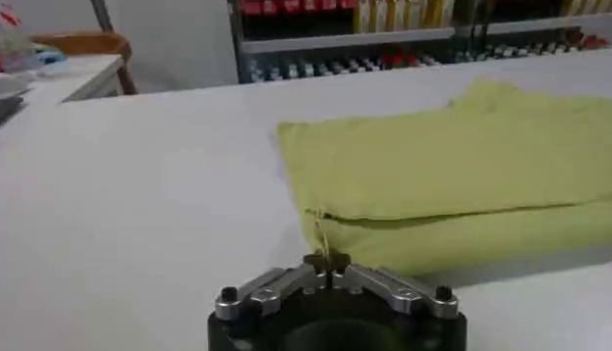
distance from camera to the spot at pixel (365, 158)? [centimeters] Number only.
37.1
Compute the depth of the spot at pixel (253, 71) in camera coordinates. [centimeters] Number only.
146.4
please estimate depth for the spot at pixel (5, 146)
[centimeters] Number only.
44.3
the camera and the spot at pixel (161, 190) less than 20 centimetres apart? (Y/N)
N.
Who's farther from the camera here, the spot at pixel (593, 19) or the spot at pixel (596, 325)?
spot at pixel (593, 19)
